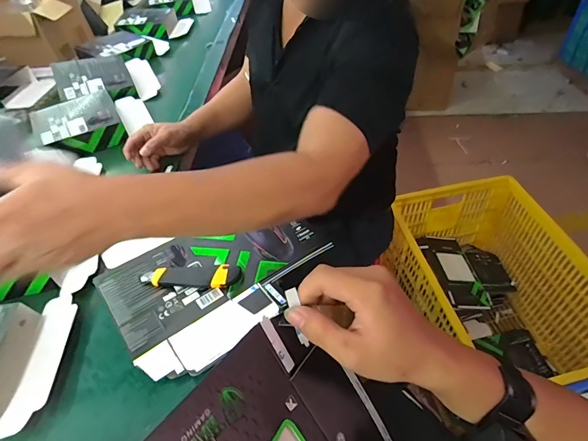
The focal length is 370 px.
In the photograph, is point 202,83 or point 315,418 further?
point 202,83

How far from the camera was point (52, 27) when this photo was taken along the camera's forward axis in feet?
4.129

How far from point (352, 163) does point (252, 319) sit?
280 mm

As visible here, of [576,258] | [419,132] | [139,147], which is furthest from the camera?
[419,132]

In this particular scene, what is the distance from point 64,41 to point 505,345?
184.6cm

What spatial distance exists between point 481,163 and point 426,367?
2289 mm

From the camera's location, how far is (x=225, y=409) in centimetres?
23.7

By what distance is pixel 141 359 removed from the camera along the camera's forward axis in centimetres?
54.6

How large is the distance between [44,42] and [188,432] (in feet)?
4.792

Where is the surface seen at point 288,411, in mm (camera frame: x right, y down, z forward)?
(-3, 142, 273)

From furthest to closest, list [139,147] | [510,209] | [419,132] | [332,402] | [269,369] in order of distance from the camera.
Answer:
[419,132] → [510,209] → [139,147] → [332,402] → [269,369]

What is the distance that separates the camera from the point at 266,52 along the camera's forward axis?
2.498 ft

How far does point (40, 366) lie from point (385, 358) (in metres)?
0.519

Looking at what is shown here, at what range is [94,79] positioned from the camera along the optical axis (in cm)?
108.2

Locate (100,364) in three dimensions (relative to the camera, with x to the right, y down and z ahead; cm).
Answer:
(-28.0, 21.0, 56.1)

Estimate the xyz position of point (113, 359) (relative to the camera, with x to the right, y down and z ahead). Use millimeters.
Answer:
(-263, 206, 567)

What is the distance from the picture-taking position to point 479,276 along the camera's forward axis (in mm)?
1333

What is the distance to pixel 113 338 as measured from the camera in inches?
23.15

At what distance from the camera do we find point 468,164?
220.4 cm

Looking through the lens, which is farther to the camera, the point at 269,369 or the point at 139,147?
the point at 139,147

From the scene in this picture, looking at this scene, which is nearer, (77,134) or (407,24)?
(407,24)

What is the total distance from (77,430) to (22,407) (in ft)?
0.261

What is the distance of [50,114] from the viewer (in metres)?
0.962
